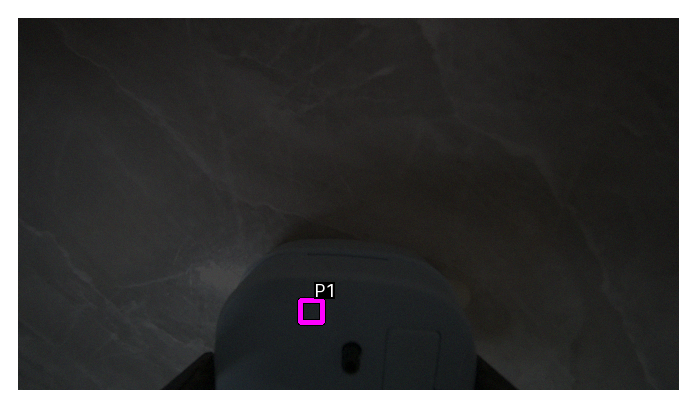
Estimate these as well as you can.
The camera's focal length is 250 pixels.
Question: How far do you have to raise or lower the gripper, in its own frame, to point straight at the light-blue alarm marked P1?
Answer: Just 3.0 cm up.

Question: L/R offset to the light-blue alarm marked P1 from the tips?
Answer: 0.9 cm left, roughly.

